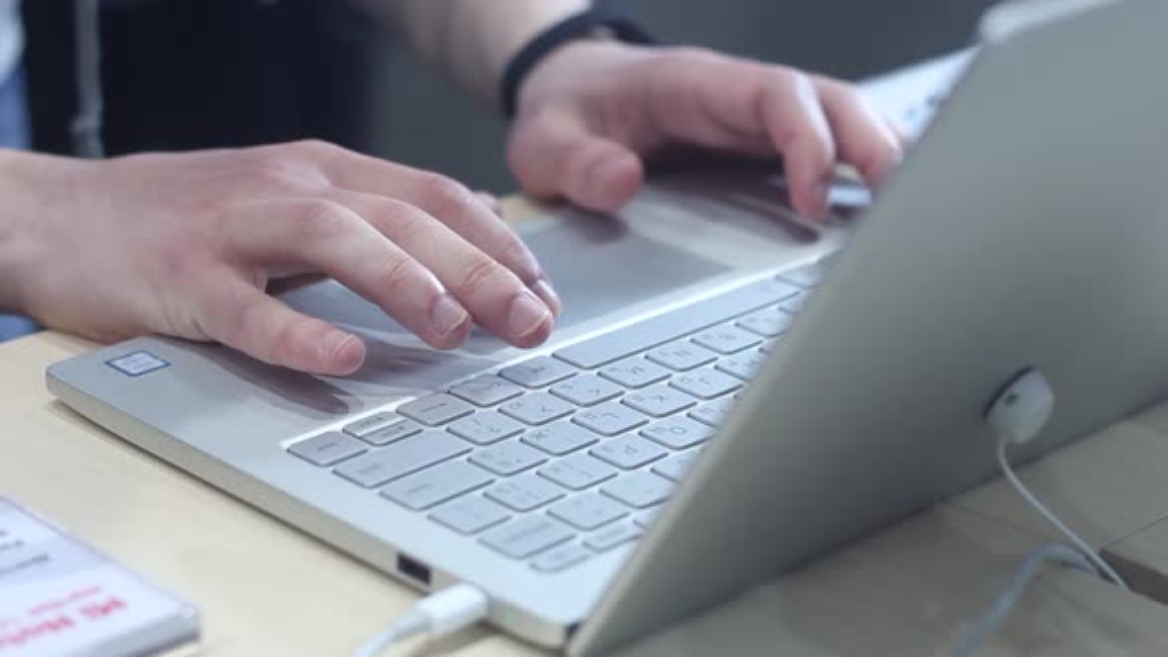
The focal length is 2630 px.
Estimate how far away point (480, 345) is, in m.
0.937
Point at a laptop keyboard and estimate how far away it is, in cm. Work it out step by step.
Position in the image: (571, 430)
Endpoints: (389, 501), (820, 276)
Apparent span = √((820 − 389)² + (501 − 276)²) = 486 px
True span ≈ 16.1 cm
Distance from the camera = focal length × true span ÷ apparent span = 2630 × 16.1 ÷ 486 = 87.1 cm
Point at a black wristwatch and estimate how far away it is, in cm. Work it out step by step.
Position in the image: (561, 38)
Endpoints: (499, 84), (626, 16)
Apparent span = √((626 − 499)² + (84 − 16)²) = 144 px
True span ≈ 7.0 cm
Distance from the camera = focal length × true span ÷ apparent span = 2630 × 7.0 ÷ 144 = 127.8 cm
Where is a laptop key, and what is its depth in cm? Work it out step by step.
Position in the image: (674, 323)
Endpoints: (565, 361), (792, 285)
Apparent span = √((792 − 565)² + (361 − 285)²) = 239 px
True span ≈ 8.8 cm
Distance from the camera = focal length × true span ÷ apparent span = 2630 × 8.8 ÷ 239 = 96.8 cm
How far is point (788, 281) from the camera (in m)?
1.012
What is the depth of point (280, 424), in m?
0.878
